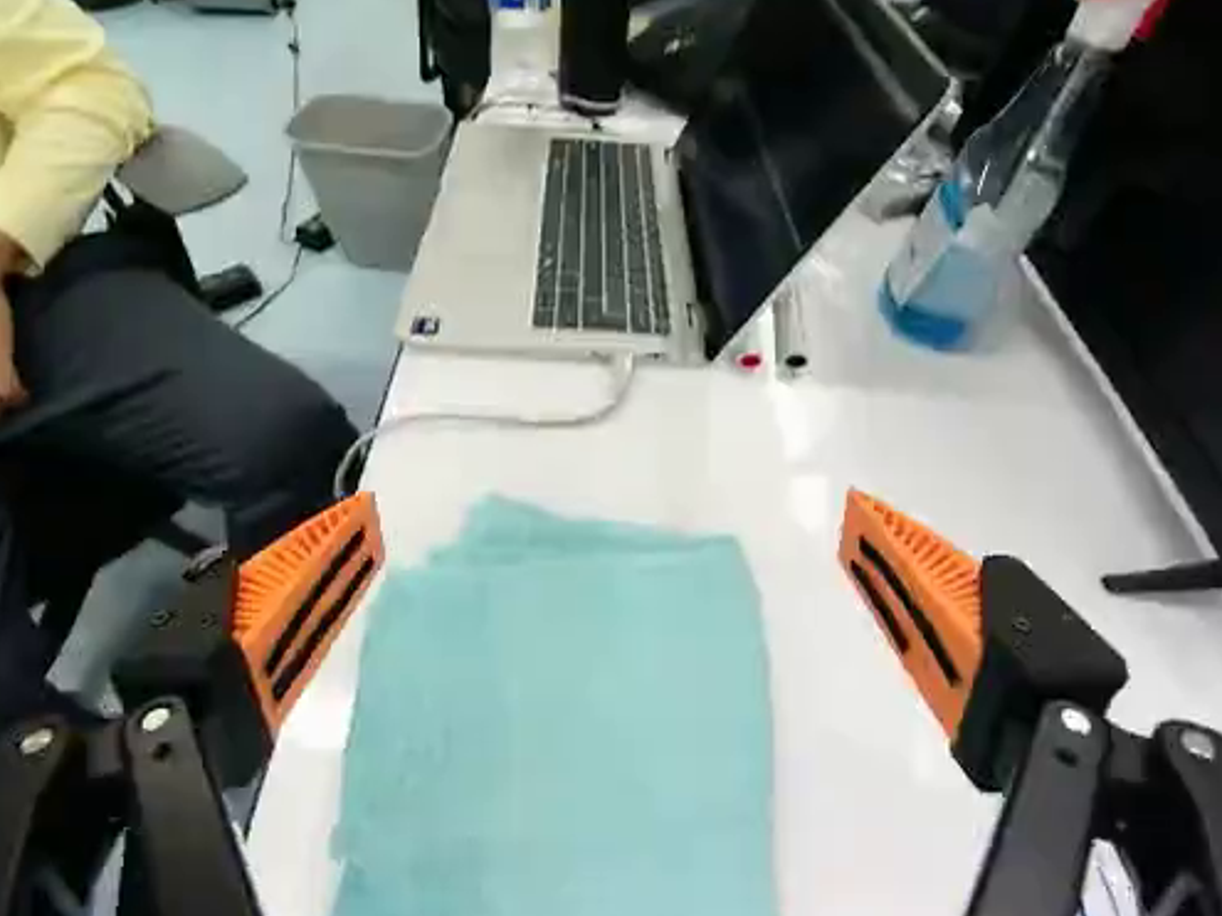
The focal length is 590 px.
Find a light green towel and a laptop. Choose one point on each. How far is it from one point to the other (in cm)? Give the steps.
Light green towel: pixel (559, 771), depth ≈ 24.6 cm
Laptop: pixel (573, 243), depth ≈ 50.2 cm
Offset in the image plane ≈ 27.8 cm
Depth offset = 50.2 - 24.6 = 25.6 cm
Distance = √(offset in the image plane² + depth offset²) = √(27.8² + 25.6²) = 37.8 cm
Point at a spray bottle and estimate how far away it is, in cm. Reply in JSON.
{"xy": [998, 193], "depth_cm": 38.9}
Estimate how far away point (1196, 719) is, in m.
0.298
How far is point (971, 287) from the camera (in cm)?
42.8
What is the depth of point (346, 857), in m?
0.227
